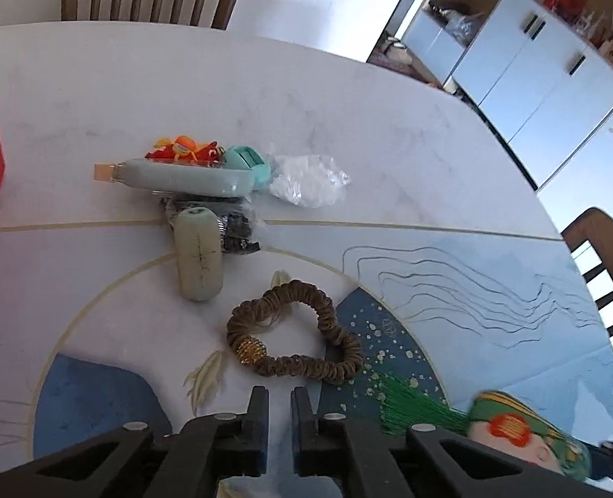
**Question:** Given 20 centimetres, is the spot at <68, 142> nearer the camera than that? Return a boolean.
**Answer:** false

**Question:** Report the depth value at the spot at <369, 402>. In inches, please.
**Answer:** approximately 9.0 inches

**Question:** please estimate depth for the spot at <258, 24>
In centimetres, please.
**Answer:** approximately 110.1 centimetres

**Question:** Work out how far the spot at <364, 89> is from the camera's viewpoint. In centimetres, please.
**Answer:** approximately 46.6 centimetres

